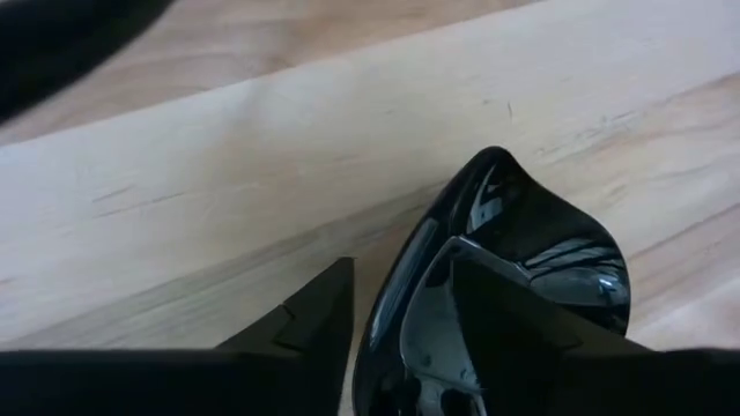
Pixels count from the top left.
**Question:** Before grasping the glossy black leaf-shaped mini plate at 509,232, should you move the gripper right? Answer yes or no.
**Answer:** yes

